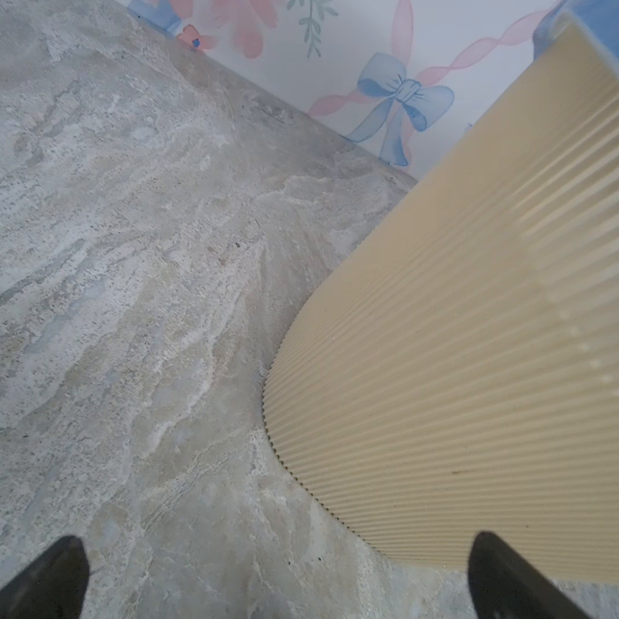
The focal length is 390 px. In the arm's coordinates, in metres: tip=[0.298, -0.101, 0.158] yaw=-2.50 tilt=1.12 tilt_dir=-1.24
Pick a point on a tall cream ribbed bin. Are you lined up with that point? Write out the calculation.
Tall cream ribbed bin: at (550, 370)
Spot straight below the gripper: (125, 571)
Offset right in the picture ~ 0.086 m
Offset up in the picture ~ 0.052 m
Picture right, in the arm's axes = (cos(yaw), sin(yaw)) = (cos(-2.50), sin(-2.50)) = (-0.801, -0.598)
Picture up, in the arm's axes = (-sin(yaw), cos(yaw)) = (0.598, -0.801)
Move = offset right * picture right + offset up * picture up = 0.086 * (-0.801, -0.598) + 0.052 * (0.598, -0.801) = (-0.038, -0.093) m
Goal = tip + move = (0.298, -0.101) + (-0.038, -0.093) = (0.260, -0.194) m
Length of the move = sqrt((-0.038)**2 + (-0.093)**2) = 0.100 m
Lined up (within 0.02 m)? 0.100 >= 0.02, so no
